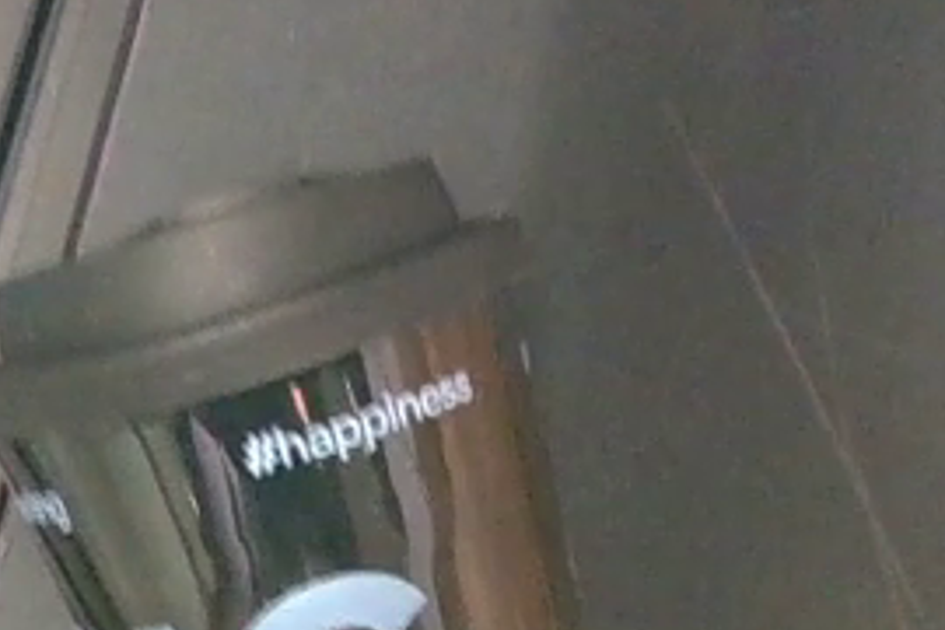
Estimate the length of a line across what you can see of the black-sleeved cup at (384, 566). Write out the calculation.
Real span ≈ 6.8 cm
Opposite edges: (73, 617), (557, 538)
Span in the image = √((557 − 73)² + (617 − 538)²) = 490 px
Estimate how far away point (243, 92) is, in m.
0.27
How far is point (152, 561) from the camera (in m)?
0.17
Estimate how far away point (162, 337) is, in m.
0.17
